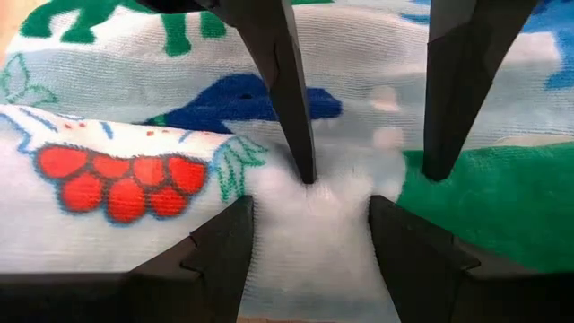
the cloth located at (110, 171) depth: 11.6 cm
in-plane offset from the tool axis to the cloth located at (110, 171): left by 8.1 cm and up by 1.2 cm
